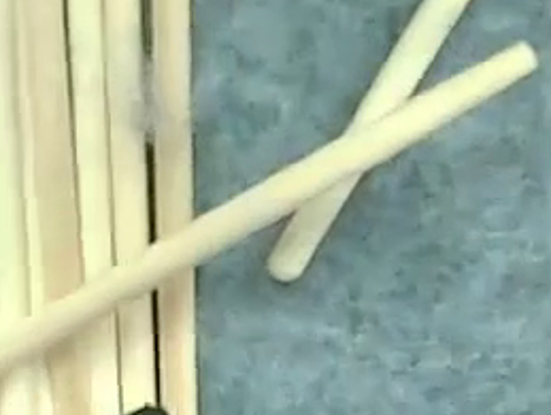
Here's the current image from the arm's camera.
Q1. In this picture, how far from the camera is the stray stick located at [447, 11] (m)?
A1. Somewhere near 0.14 metres.

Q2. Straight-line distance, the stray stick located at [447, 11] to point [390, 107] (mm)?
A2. I'd say 16 millimetres.

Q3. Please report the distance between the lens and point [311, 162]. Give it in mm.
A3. Close to 147 millimetres.

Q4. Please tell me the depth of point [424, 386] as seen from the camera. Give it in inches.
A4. Around 6 inches.

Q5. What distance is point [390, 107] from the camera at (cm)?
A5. It's about 15 centimetres away.

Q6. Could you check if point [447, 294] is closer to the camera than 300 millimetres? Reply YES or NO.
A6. YES.

